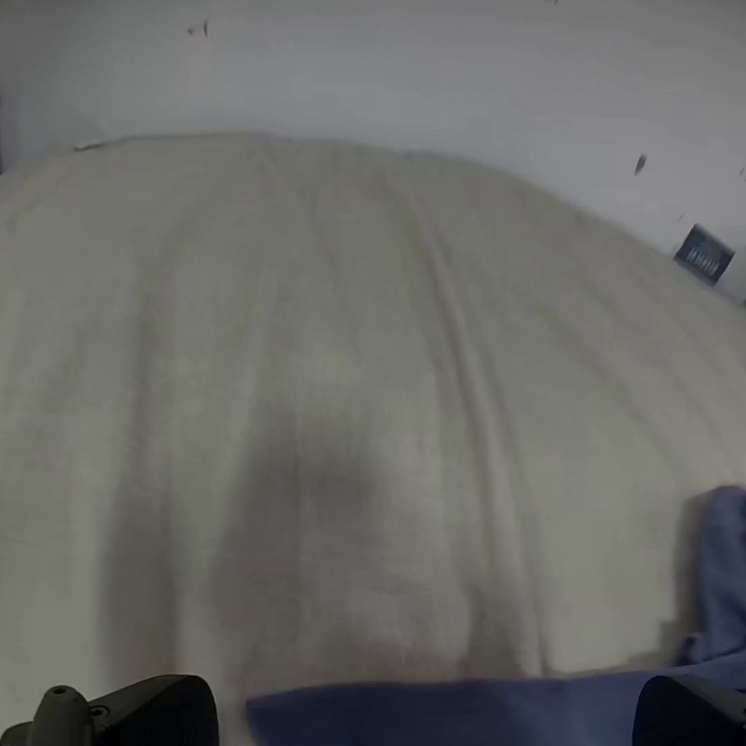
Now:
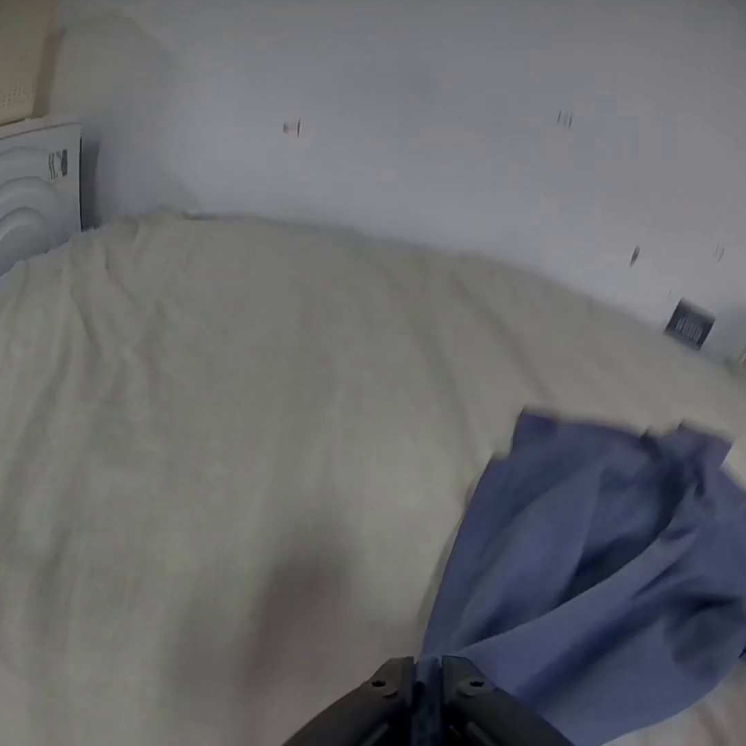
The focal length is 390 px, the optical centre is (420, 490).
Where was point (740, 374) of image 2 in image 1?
out of view
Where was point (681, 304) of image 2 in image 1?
[696, 231]
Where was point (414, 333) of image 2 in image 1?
[244, 258]
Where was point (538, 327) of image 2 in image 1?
[493, 238]
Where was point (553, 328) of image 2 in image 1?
[520, 241]
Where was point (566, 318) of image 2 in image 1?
[544, 230]
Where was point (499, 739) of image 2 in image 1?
on the gripper
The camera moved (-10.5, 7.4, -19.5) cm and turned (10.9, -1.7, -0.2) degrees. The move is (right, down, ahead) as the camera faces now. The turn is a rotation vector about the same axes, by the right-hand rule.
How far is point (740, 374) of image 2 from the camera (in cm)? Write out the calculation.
In image 1: out of view, so can't triangulate
Depth by eye: about 90.9 cm
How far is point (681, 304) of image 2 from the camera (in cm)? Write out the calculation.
In image 1: (696, 231)
Lens distortion: too large to triangulate
Depth by eye: about 97.1 cm
